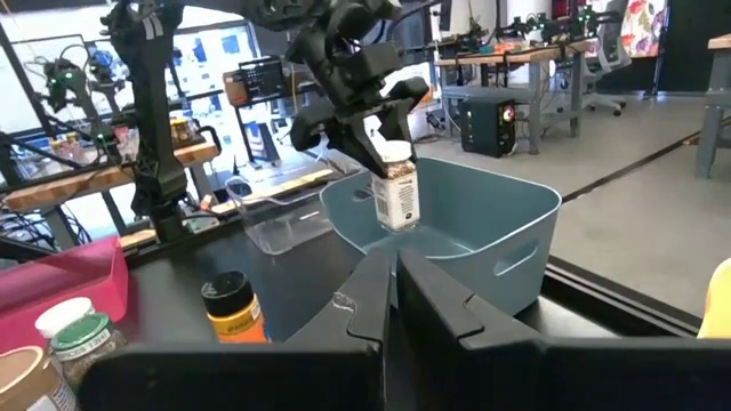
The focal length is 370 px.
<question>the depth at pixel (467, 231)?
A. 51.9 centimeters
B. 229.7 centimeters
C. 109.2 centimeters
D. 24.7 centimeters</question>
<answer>A.</answer>
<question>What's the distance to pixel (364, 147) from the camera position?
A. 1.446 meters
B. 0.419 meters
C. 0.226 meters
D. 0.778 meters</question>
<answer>B.</answer>
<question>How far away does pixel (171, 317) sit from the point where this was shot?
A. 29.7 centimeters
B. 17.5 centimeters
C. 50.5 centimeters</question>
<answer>C.</answer>
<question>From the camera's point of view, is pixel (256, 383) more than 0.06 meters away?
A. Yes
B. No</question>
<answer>B.</answer>
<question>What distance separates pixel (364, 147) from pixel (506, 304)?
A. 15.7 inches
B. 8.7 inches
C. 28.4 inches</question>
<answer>B.</answer>
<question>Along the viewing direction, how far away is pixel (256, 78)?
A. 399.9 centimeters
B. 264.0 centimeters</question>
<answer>A.</answer>
